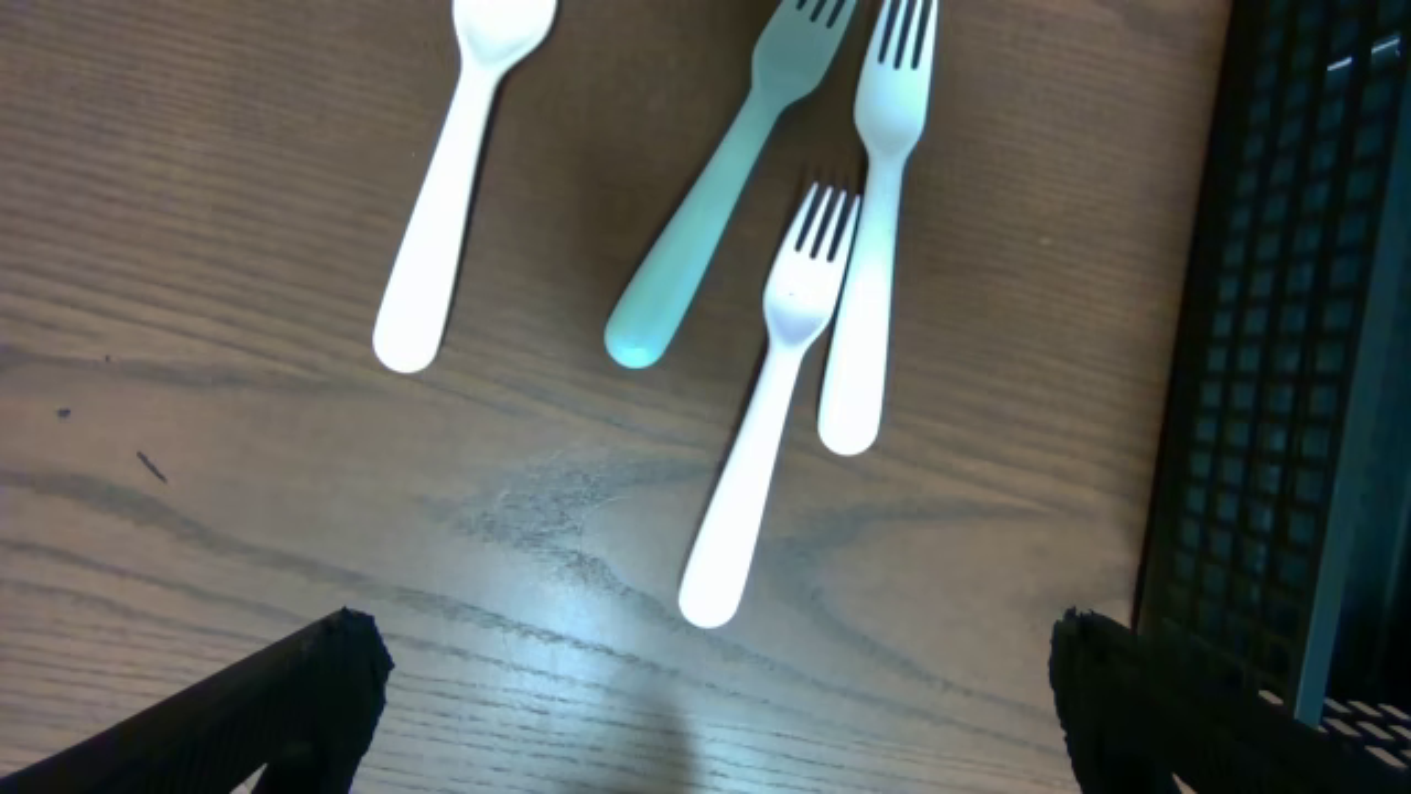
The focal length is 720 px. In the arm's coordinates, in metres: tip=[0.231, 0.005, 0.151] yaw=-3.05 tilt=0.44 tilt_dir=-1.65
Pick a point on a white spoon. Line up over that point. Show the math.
White spoon: pixel (492, 45)
Spot straight below the gripper: (672, 480)
Error right in the image ≈ -0.062 m
Error up in the image ≈ 0.149 m
Image right, in the arm's axes = (cos(yaw), sin(yaw)) = (cos(-3.05), sin(-3.05)) = (-0.996, -0.091)
Image up, in the arm's axes = (-sin(yaw), cos(yaw)) = (0.091, -0.996)
Move = error right · image right + error up · image up = -0.062 · (-0.996, -0.091) + 0.149 · (0.091, -0.996) = (0.075, -0.143) m
Target = tip + move = (0.231, 0.005) + (0.075, -0.143) = (0.306, -0.138) m
Distance to move = √(0.075² + (-0.143)²) = 0.161 m
Already lined up (within 0.02 m)? 0.161 ≥ 0.02, so no
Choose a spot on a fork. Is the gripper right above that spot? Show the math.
Fork: pixel (810, 263)
Spot straight below the gripper: (672, 480)
Error right in the image ≈ 0.048 m
Error up in the image ≈ 0.078 m
Image right, in the arm's axes = (cos(yaw), sin(yaw)) = (cos(-3.05), sin(-3.05)) = (-0.996, -0.091)
Image up, in the arm's axes = (-sin(yaw), cos(yaw)) = (0.091, -0.996)
Move = error right · image right + error up · image up = 0.048 · (-0.996, -0.091) + 0.078 · (0.091, -0.996) = (-0.041, -0.082) m
Target = tip + move = (0.231, 0.005) + (-0.041, -0.082) = (0.190, -0.077) m
Distance to move = √((-0.041)² + (-0.082)²) = 0.092 m
Lined up (within 0.02 m)? 0.092 ≥ 0.02, so no
